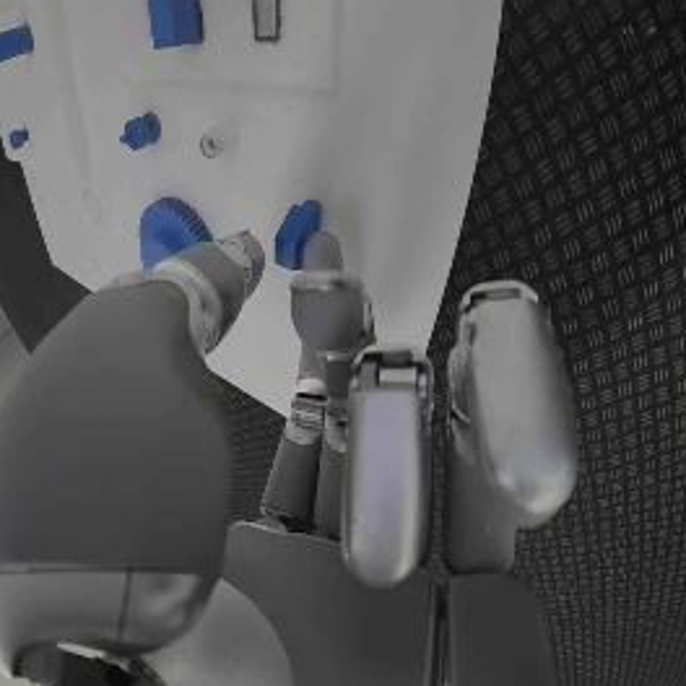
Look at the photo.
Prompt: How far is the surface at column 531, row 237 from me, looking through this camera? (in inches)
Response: About 4.6 in

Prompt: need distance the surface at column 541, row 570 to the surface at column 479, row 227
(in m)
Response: About 0.184 m

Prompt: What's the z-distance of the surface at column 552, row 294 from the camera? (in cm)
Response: About 12.3 cm

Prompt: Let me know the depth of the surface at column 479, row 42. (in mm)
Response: About 88 mm

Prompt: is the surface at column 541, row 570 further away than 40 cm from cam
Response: No

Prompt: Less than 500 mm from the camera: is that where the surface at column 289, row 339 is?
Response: Yes

